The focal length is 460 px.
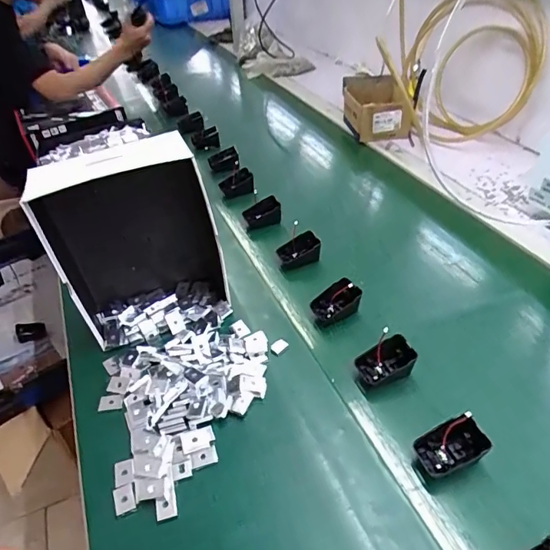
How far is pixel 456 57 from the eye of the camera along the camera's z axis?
1.074 metres

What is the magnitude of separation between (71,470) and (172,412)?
0.841 m

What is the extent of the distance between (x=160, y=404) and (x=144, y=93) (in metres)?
1.215

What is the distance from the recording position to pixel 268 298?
68.7 centimetres

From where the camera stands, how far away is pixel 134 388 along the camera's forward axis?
560 mm

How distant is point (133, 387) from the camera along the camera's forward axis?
0.560 m

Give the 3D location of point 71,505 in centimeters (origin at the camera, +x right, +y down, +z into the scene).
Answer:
(-52.3, 59.4, 117.2)

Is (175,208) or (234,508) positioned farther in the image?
(175,208)

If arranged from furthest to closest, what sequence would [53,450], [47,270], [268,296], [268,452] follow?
1. [47,270]
2. [53,450]
3. [268,296]
4. [268,452]

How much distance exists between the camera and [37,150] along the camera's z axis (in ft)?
3.461

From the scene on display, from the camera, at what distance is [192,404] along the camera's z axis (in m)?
0.528

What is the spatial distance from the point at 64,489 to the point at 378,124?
119.1cm

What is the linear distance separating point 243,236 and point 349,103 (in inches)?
20.10

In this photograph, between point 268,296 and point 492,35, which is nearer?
point 268,296

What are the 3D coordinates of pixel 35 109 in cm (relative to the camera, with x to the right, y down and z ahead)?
(-57.8, -40.0, 110.0)

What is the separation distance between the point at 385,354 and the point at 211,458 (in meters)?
0.237

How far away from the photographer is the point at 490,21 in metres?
1.008

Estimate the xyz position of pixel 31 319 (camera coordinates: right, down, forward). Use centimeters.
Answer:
(-63.7, 11.5, 119.0)

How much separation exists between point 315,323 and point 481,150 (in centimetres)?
59.9

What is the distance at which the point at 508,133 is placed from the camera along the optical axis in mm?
984

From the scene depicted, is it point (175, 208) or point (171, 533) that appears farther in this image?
point (175, 208)

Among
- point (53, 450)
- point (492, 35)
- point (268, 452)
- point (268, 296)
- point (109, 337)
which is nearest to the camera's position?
point (268, 452)

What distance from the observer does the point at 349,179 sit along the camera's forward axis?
44.16 inches
